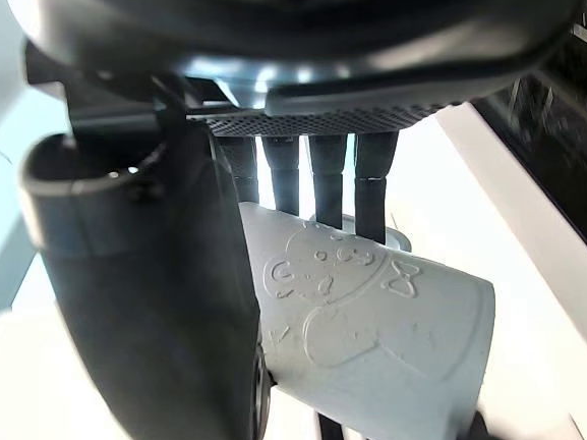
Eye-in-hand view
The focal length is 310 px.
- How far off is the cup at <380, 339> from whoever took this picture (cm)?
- 8.3 cm
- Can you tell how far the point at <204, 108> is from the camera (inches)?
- 2.9 in
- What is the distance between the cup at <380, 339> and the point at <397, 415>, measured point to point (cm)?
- 1.8 cm
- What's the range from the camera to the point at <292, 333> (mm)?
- 90 mm
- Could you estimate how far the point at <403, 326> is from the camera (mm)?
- 83 mm
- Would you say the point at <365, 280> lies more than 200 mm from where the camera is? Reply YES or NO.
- NO
